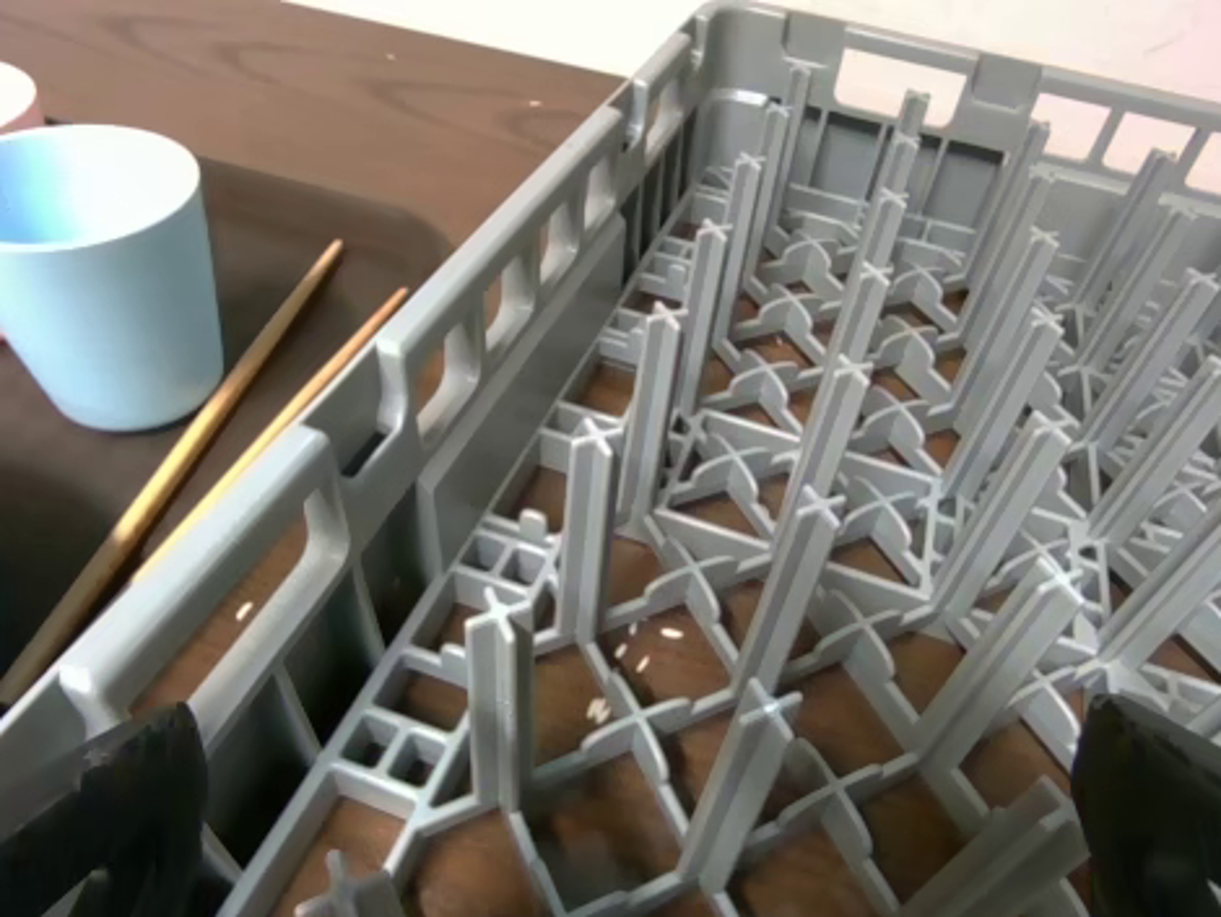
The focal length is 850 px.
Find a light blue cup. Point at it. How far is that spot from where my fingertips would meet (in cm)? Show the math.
Where the fingertips would meet: pixel (643, 773), depth ~ 9.5 cm
Light blue cup: pixel (63, 206), depth ~ 28.3 cm
Forward = object depth - fingertip depth = 28.3 - 9.5 = 18.8 cm
Right of the fingertips ~ -19.7 cm
Down from the fingertips ~ -12.2 cm
Straight-line distance = sqrt(forward**2 + right**2 + down**2) = sqrt(18.8**2 + (-19.7)**2 + (-12.2)**2) = 29.8 cm
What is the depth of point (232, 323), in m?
0.34
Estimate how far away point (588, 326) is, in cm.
32.8
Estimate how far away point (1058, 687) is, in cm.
24.9
